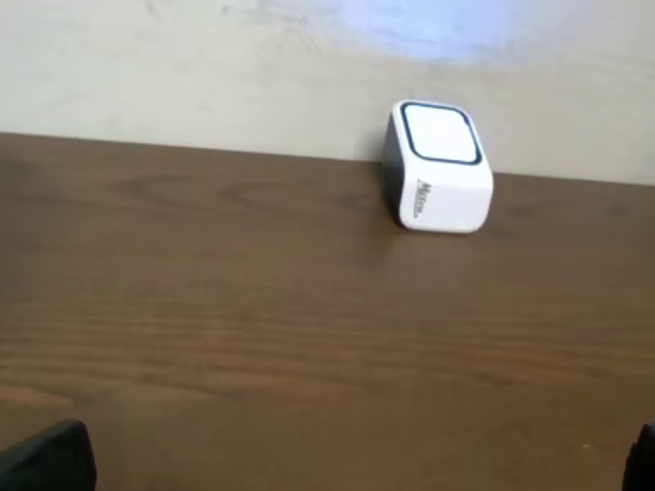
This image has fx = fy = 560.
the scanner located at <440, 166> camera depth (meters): 0.50
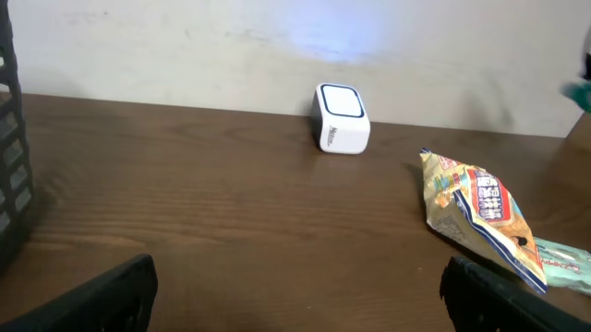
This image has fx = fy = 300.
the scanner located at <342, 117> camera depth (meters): 0.50
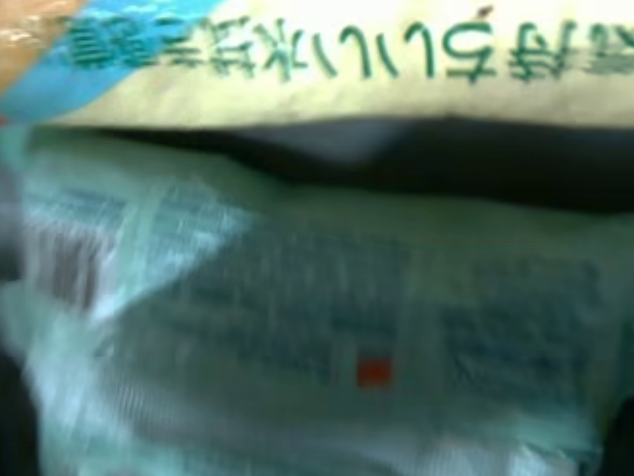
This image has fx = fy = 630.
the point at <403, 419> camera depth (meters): 0.09
